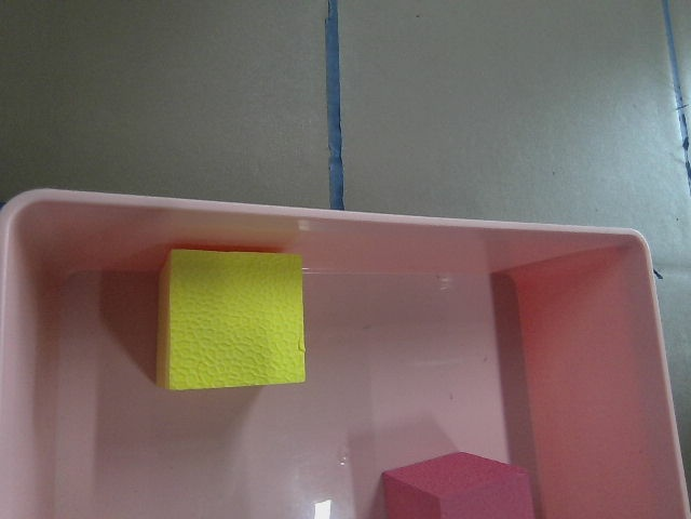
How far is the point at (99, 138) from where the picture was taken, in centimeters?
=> Around 27.9 centimeters.
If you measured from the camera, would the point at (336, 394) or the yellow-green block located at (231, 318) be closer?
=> The yellow-green block located at (231, 318).
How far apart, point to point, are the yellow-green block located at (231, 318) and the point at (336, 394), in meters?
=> I'd say 0.107 meters.
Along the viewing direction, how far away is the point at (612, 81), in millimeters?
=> 485 millimeters, roughly.
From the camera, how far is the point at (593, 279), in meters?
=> About 0.327 meters from the camera.
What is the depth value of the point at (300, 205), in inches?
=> Roughly 12.7 inches from the viewpoint.
